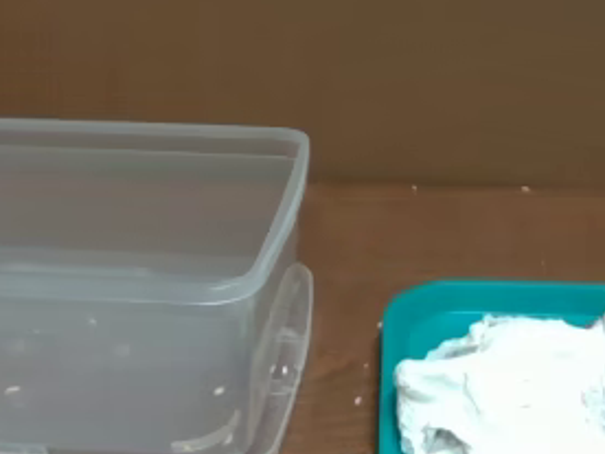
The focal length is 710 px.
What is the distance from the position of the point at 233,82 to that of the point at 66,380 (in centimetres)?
34.1

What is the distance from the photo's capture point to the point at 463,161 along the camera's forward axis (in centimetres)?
60.0

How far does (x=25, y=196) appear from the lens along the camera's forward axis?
0.46m

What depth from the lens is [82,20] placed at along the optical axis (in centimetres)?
58.5

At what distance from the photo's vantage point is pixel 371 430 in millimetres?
344

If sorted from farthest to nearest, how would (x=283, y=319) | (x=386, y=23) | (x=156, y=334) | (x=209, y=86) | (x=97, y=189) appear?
(x=209, y=86)
(x=386, y=23)
(x=97, y=189)
(x=283, y=319)
(x=156, y=334)

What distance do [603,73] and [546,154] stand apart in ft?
0.25

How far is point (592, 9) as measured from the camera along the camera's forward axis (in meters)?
0.53

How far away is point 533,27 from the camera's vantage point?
1.788 feet

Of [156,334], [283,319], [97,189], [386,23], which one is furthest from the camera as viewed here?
[386,23]

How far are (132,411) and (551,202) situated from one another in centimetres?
39.2

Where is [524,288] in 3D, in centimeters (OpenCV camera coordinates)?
(13.7, 3.8, 43.1)

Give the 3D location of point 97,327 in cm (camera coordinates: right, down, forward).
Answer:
(-8.2, 4.1, 28.9)

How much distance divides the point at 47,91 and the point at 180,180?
237 mm

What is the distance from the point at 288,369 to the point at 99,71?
337 mm

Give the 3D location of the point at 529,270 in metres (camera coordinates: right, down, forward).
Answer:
(0.156, 0.030, 0.481)

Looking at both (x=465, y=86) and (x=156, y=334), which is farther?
(x=465, y=86)

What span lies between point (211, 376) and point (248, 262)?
17.8 centimetres

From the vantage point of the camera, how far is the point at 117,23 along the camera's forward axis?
0.58m

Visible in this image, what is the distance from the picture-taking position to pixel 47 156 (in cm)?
44.6

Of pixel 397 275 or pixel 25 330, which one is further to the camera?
pixel 397 275

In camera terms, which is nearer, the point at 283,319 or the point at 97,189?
the point at 283,319

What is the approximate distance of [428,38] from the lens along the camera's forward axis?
1.832ft
